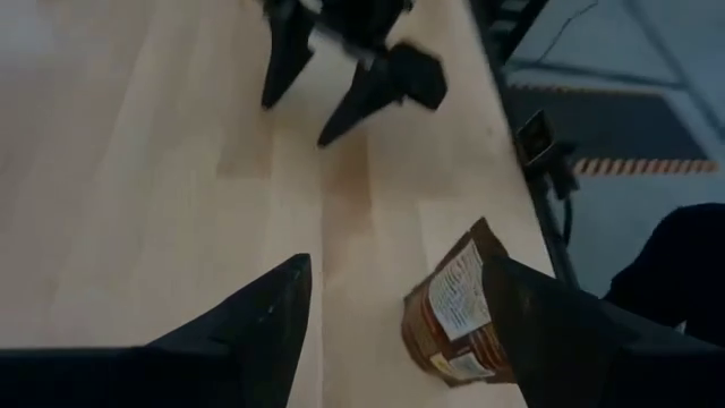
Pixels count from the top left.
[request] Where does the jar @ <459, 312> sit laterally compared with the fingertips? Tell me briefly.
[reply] For the jar @ <459, 312>: 4.2 cm to the right.
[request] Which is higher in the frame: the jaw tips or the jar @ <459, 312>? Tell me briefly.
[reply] In the frame, the jaw tips appear higher than the jar @ <459, 312>.
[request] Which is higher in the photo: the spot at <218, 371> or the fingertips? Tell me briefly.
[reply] In the photo, the fingertips appear higher than the spot at <218, 371>.
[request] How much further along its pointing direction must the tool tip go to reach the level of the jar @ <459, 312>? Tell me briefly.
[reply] About 7.7 cm along the axis.
